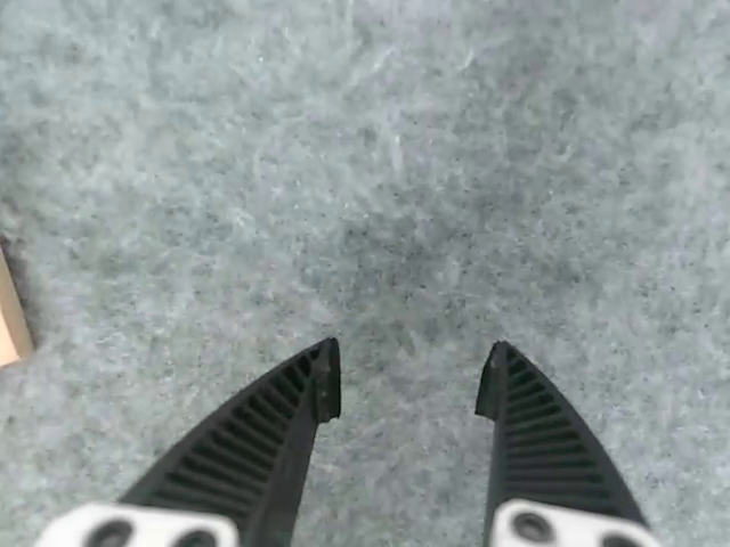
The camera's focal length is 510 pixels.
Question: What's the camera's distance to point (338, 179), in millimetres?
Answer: 151 mm

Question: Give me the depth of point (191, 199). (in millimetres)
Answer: 147 mm

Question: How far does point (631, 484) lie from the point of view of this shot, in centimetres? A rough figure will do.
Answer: 16 cm

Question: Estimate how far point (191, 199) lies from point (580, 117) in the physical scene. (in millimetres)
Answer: 118 mm

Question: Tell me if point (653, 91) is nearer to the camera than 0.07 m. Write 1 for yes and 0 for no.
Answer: 0

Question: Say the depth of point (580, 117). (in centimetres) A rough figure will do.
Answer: 16 cm

